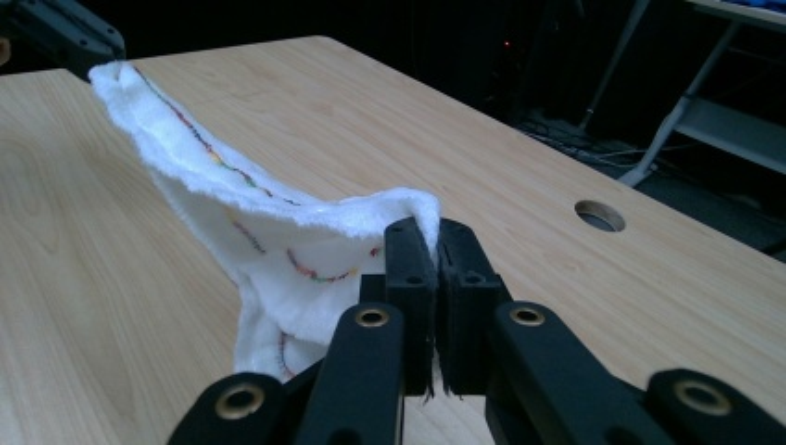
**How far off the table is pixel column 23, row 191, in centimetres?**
Its height is 0.0 cm.

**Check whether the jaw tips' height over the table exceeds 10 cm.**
yes

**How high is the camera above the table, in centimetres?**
It's 22.1 cm up.

